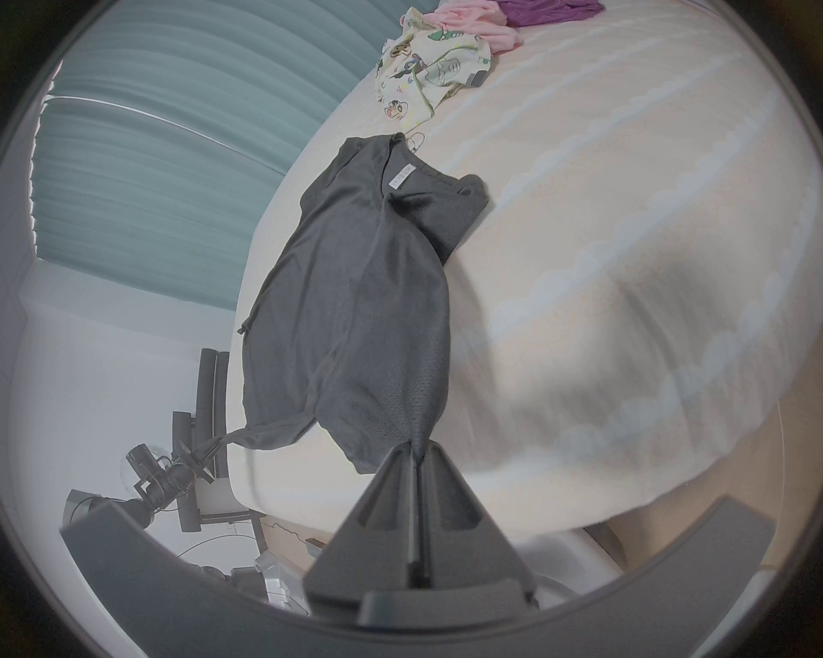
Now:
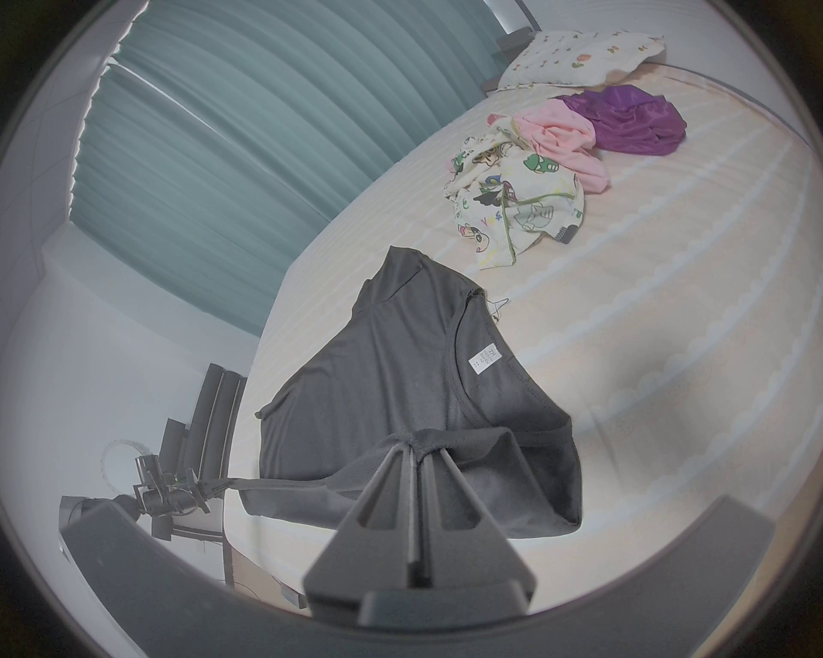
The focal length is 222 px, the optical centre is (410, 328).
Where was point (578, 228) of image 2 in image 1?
[487, 73]
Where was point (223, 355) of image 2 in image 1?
[212, 336]
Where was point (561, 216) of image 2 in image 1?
[469, 66]
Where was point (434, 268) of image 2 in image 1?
[368, 143]
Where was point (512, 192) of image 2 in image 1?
[422, 63]
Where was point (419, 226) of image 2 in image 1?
[359, 129]
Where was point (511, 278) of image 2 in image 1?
[430, 125]
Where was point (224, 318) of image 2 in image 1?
[205, 300]
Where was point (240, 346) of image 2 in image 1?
[224, 324]
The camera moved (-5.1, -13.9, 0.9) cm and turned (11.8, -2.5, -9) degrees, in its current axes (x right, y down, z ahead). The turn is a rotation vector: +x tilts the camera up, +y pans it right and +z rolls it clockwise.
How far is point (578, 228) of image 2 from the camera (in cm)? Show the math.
Same point in image 1: (487, 73)
Lens distortion: too large to triangulate
Depth by eye ≈ 21.8 cm
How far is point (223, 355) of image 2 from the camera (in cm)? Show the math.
Same point in image 1: (212, 336)
Lens distortion: too large to triangulate
Depth by eye ≈ 184.8 cm
